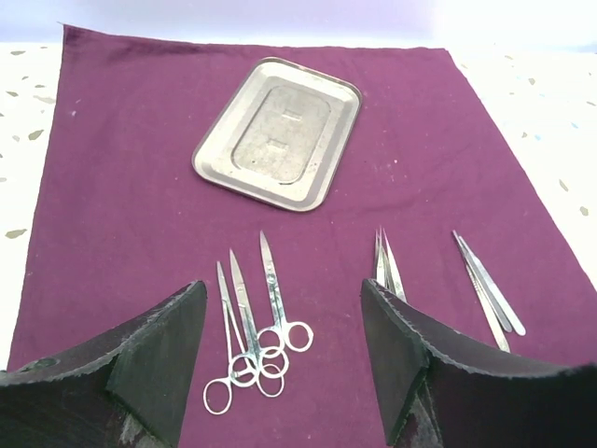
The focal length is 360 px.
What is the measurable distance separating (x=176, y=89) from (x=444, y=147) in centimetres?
37.9

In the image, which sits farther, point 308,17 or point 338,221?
point 308,17

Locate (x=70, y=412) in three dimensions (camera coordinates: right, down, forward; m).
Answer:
(-0.039, 0.031, 0.060)

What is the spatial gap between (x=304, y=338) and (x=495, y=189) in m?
0.330

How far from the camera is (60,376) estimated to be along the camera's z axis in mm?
63

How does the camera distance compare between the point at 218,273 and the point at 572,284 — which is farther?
the point at 572,284

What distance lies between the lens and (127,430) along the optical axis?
79mm

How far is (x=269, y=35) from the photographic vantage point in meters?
0.564

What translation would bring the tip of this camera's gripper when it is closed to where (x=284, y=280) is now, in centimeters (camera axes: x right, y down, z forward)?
(-1.2, 3.0, 22.6)

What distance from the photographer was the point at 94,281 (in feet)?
1.134

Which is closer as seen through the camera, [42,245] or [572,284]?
[42,245]

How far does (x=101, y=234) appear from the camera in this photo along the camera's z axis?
0.370 metres

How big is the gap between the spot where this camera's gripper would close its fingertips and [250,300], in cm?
22.0

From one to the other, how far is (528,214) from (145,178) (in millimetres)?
480

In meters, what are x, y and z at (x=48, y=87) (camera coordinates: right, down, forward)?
(-0.330, -0.179, 0.462)

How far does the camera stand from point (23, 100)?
17.59 inches

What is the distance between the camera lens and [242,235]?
0.393 metres

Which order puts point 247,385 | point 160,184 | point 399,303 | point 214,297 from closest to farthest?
1. point 399,303
2. point 247,385
3. point 214,297
4. point 160,184

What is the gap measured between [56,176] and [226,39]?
0.320 m

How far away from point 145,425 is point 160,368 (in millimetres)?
14

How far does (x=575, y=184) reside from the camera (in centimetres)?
51.6

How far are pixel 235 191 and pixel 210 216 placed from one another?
0.042 meters

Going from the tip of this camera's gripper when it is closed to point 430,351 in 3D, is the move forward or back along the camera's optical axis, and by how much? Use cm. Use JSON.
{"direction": "back", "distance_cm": 7.0}

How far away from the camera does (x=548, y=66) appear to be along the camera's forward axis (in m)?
0.666

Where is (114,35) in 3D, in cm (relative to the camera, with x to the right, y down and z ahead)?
(-27.3, -27.5, 51.5)

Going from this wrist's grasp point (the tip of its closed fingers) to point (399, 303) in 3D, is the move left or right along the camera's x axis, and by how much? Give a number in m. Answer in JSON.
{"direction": "right", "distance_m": 0.039}

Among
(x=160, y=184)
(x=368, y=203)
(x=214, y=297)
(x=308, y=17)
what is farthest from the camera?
(x=308, y=17)
